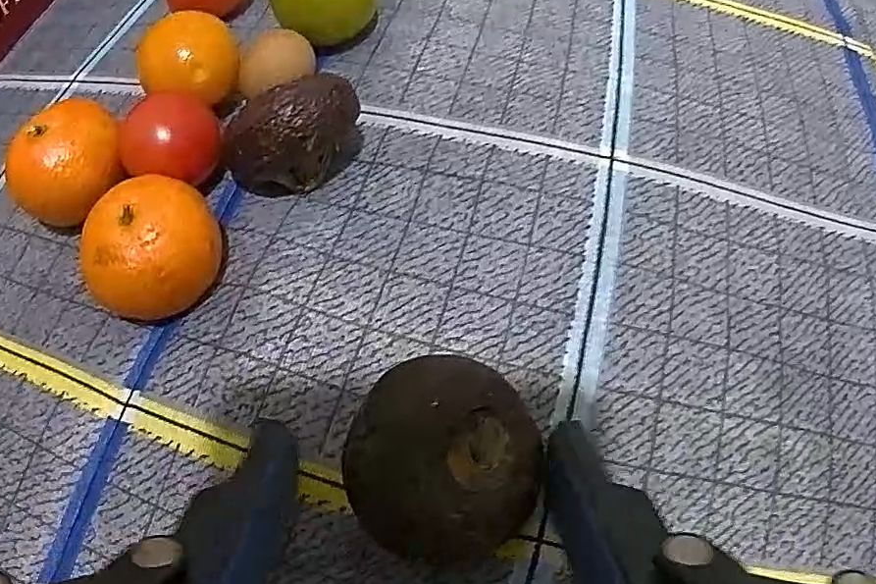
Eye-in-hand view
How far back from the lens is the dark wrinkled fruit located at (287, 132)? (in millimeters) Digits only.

146

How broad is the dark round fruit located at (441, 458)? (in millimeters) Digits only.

38

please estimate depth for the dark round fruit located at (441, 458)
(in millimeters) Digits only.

101

